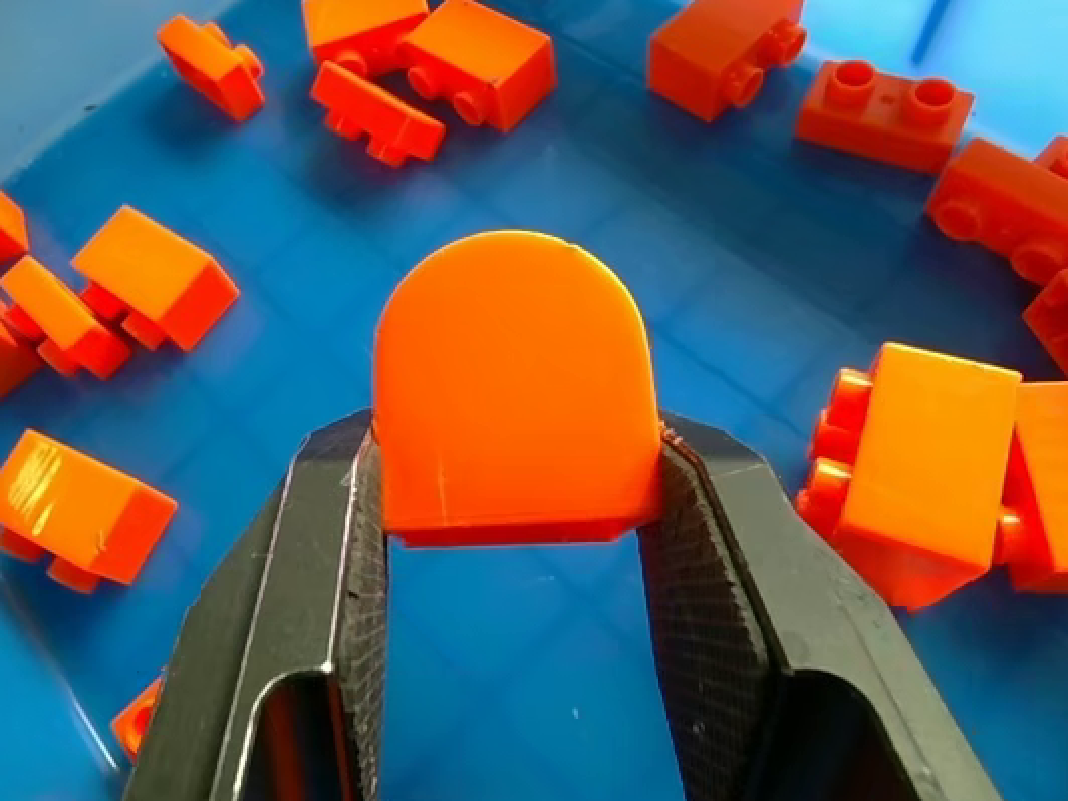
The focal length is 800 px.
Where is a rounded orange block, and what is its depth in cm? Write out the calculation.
Position in the image: (514, 378)
Edge pixels: (509, 231), (522, 543)
Size in the image = sqrt((522 - 509)^2 + (543 - 231)^2) = 312 px
Actual size: about 3.6 cm
Distance from the camera = focal length * actual size / size in the image = 800 * 3.6 / 312 = 9.2 cm
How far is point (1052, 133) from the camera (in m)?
0.168
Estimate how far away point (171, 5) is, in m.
0.222
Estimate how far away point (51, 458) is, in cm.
15.4
